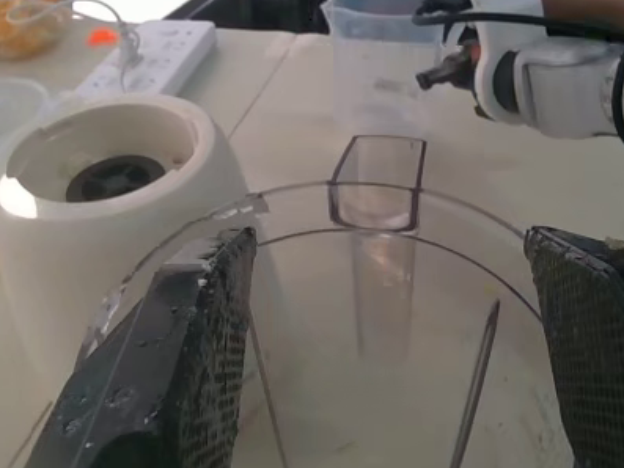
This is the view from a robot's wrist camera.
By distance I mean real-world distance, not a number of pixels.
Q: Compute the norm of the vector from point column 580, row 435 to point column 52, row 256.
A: Around 22.4 cm.
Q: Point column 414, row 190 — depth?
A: Around 19.7 cm.
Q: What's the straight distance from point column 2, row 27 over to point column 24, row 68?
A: Around 4.7 cm.
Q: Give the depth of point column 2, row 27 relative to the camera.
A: Around 65.9 cm.
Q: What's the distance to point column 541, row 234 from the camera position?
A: Around 9.3 cm.
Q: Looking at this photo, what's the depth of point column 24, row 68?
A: Around 67.1 cm.
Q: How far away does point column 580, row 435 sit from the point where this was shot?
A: Around 8.4 cm.
